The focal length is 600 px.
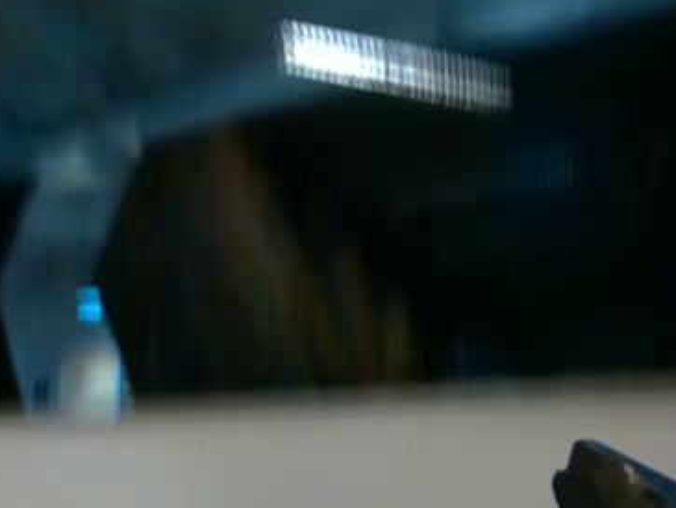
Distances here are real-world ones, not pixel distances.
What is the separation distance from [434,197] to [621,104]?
25.2cm

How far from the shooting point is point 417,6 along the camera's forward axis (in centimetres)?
93.9

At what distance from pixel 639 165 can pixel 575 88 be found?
5.15 inches

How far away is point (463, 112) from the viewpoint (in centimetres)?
89.7

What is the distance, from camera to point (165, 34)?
1141 mm

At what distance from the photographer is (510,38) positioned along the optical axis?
882 millimetres

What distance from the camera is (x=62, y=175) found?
1204mm

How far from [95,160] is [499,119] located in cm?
77.8

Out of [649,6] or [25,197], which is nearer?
[649,6]

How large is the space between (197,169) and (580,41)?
2.073ft

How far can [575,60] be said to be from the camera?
843 millimetres

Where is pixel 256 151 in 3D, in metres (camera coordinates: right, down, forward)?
(-0.144, -0.178, 1.045)

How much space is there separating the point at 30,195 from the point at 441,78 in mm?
862

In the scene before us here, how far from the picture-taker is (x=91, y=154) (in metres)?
1.186

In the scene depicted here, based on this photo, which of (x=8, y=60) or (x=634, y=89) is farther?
(x=8, y=60)

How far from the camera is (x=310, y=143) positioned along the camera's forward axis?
1001 mm

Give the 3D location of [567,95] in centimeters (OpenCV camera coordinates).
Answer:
(29.3, -20.5, 84.0)

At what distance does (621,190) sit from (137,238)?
0.793 metres

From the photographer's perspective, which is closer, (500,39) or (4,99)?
(500,39)

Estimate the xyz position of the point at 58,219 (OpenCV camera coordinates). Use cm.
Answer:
(-58.7, -7.3, 119.7)

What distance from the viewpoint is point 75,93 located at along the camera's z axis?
120.3cm
